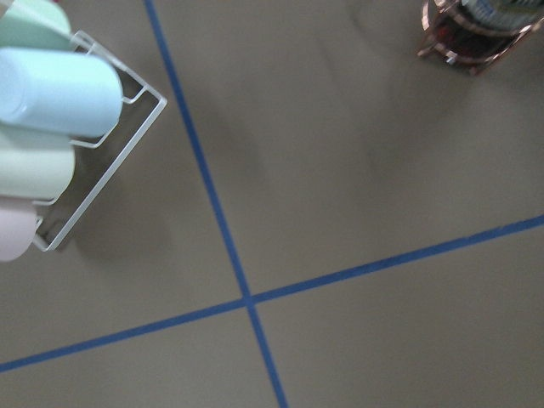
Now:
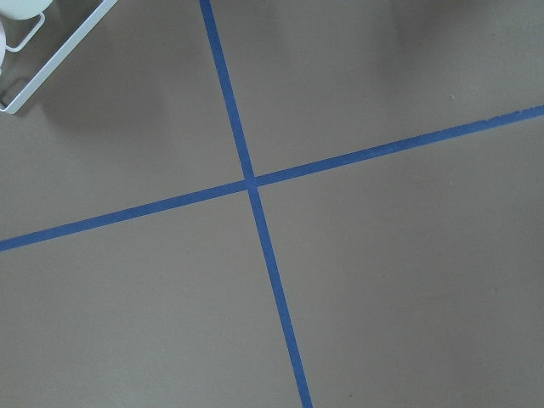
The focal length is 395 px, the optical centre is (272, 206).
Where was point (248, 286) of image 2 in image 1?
[251, 393]
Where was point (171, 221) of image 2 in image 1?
[182, 335]
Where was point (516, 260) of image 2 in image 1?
[508, 370]
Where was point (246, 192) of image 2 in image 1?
[244, 309]
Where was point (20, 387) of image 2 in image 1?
out of view
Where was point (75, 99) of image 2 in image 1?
[101, 235]
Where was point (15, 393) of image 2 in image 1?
out of view
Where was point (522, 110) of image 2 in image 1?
[503, 225]
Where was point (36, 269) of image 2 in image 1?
[77, 376]
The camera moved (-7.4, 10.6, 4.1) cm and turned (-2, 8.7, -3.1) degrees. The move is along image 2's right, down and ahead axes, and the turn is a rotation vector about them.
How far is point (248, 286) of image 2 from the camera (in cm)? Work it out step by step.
Same point in image 1: (251, 393)
Lens distortion: small
Corrected for the turn = (251, 393) rotated by (2, -8.7, 3.1) degrees = (181, 377)
Shift in y = 377 - 286 = 91 px
Pixels from centre = 377 - 206 = 171 px
Depth = (focal length * move down - pixels from centre * move ahead) / shift = (395 * 10.6 - 171 * 4.1) / 91 = (4187 - 701.1) / 91 = 3485.9 / 91 = 38.3 cm
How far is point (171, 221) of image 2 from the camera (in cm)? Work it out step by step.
Same point in image 1: (182, 335)
Lens distortion: small
Corrected for the turn = (182, 335) rotated by (2, -8.7, 3.1) degrees = (111, 319)
Shift in y = 319 - 221 = 98 px
Pixels from centre = 319 - 206 = 113 px
Depth = (focal length * move down - pixels from centre * move ahead) / shift = (395 * 10.6 - 113 * 4.1) / 98 = (4187 - 463.3) / 98 = 3723.7 / 98 = 38.0 cm
